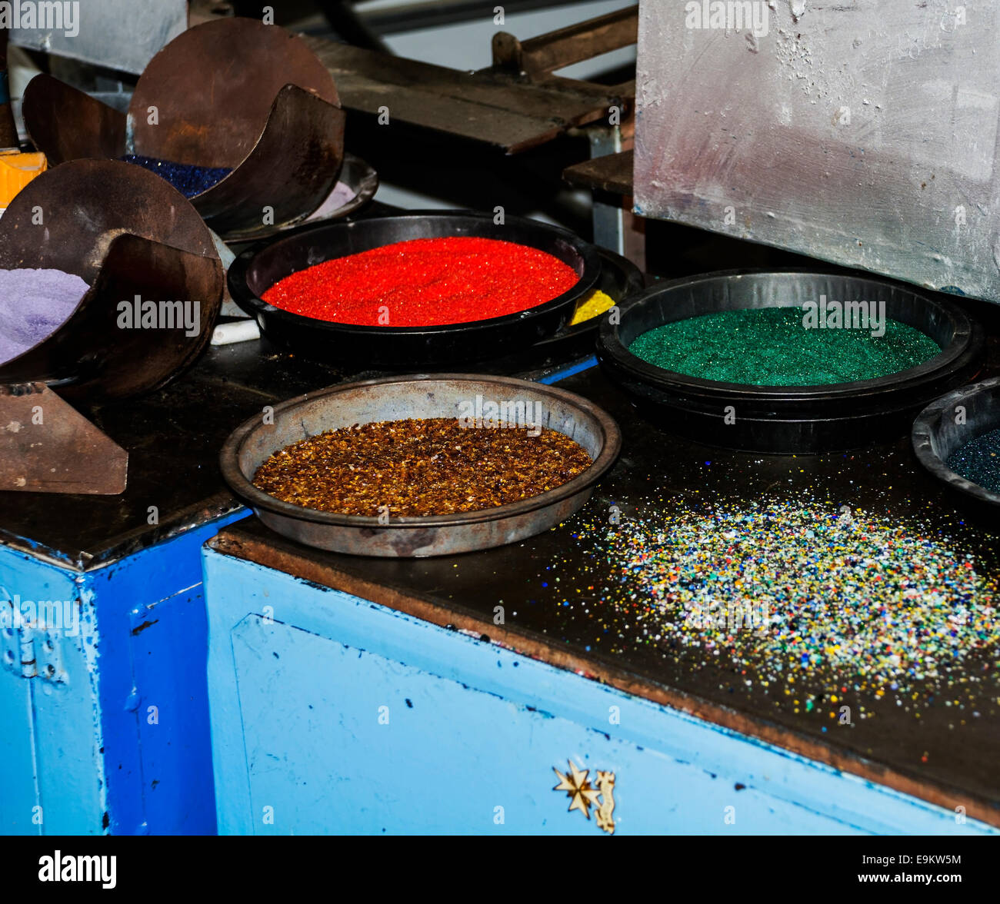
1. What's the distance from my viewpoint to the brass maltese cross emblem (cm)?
97.8 cm
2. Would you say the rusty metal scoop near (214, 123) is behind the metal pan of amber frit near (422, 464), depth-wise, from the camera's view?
yes
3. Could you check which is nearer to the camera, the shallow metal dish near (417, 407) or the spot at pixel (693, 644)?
the spot at pixel (693, 644)
